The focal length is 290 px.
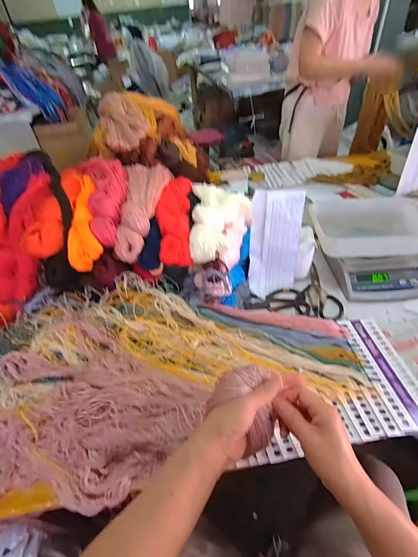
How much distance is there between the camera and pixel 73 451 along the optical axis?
0.491 meters

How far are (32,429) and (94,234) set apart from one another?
1.244 feet

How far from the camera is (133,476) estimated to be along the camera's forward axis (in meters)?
0.468

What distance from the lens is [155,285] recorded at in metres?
0.663

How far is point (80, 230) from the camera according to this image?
609mm

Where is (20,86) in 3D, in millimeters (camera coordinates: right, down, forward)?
(-1301, -1325, 2030)

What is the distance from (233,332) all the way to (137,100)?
82.0 cm

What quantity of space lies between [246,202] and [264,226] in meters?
0.141

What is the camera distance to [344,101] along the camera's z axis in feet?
4.373

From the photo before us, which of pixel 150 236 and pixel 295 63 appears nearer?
pixel 150 236

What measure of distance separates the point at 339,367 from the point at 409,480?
749 millimetres

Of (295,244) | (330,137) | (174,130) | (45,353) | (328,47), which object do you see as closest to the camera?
(45,353)

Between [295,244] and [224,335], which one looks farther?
[295,244]

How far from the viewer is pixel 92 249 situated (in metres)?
0.610

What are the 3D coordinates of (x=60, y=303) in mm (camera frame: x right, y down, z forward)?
(-329, 55, 650)

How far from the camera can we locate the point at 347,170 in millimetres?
1278

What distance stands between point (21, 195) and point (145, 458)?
58.2 centimetres

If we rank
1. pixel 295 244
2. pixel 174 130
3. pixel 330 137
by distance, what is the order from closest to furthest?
1. pixel 295 244
2. pixel 174 130
3. pixel 330 137

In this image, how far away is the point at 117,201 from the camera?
648 millimetres

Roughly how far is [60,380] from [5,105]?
2216mm

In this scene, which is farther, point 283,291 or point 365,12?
point 365,12

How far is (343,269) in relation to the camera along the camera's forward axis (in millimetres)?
739

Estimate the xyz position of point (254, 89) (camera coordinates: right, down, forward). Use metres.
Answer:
(0.309, -1.295, 2.011)
